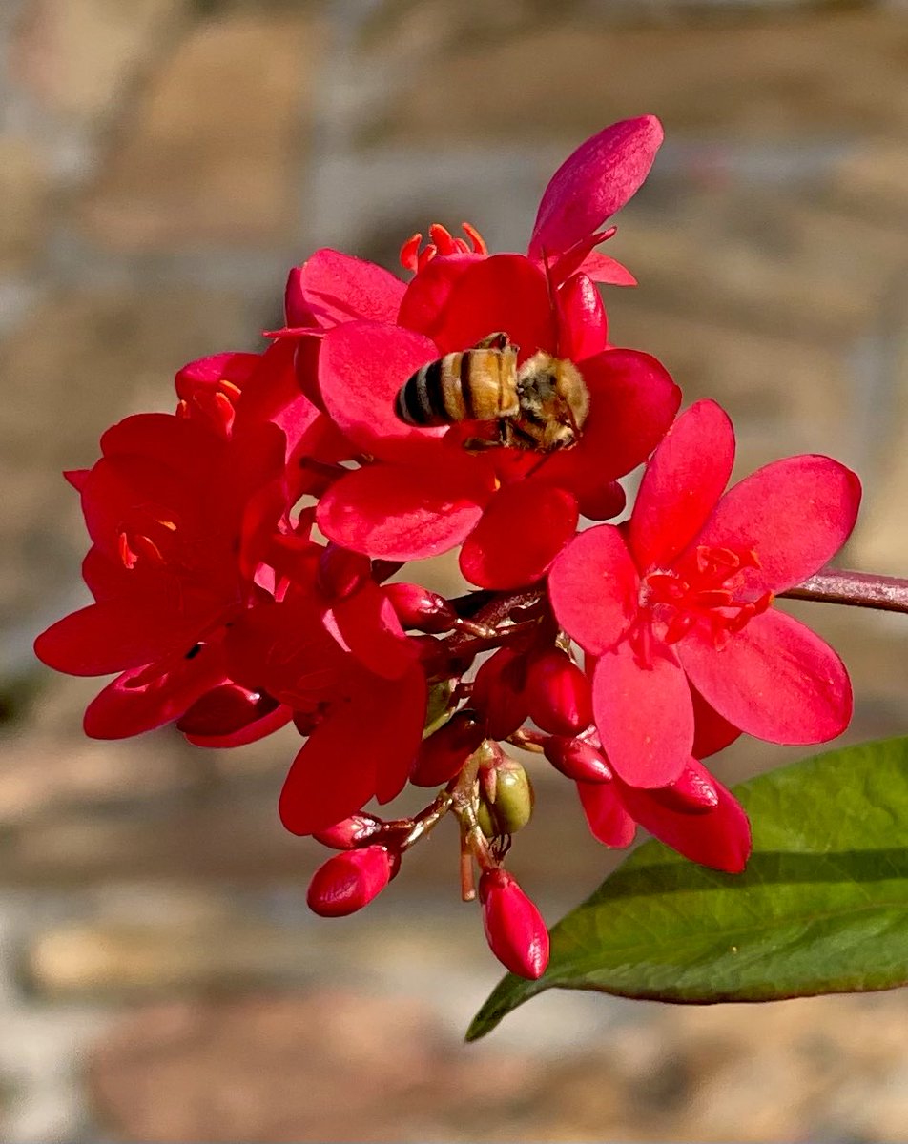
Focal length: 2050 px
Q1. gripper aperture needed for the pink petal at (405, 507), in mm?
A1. The width of the pink petal at (405, 507) is 6 millimetres.

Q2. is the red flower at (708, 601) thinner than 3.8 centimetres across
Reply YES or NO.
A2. YES

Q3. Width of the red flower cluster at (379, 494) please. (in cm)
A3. Side to side, the width of the red flower cluster at (379, 494) is about 5.5 centimetres.

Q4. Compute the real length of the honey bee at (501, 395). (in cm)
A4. End to end, the honey bee at (501, 395) spans about 1.2 centimetres.

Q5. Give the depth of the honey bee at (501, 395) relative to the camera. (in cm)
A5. The camera sees the honey bee at (501, 395) at a depth of 13.5 centimetres.

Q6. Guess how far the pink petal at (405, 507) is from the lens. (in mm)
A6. From the lens, the pink petal at (405, 507) is about 133 millimetres away.

